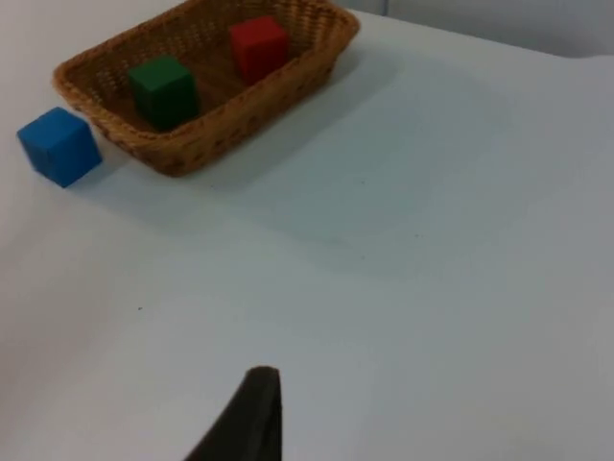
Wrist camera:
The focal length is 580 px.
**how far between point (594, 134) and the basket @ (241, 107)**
13.9 inches

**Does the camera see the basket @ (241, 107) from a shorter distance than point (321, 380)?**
No

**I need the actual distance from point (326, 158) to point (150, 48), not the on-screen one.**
9.6 inches

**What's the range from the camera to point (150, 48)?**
25.8 inches

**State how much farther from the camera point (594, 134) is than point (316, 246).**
3.1 inches

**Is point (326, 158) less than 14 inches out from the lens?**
No

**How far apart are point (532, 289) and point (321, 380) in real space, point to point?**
7.4 inches

